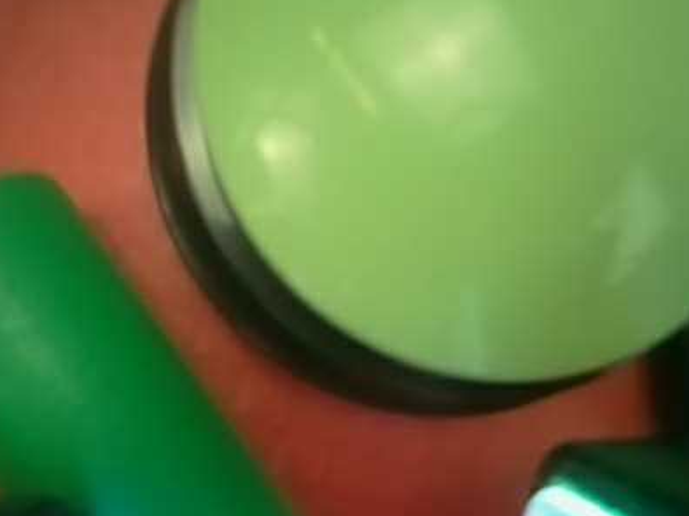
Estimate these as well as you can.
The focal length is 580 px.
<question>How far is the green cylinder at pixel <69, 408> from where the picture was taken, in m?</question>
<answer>0.073 meters</answer>
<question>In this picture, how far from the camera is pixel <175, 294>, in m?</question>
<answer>0.097 meters</answer>
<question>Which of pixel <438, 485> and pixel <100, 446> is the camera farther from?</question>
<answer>Pixel <438, 485></answer>
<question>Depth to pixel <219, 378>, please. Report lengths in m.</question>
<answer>0.096 meters</answer>
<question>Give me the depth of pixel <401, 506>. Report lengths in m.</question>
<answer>0.098 meters</answer>
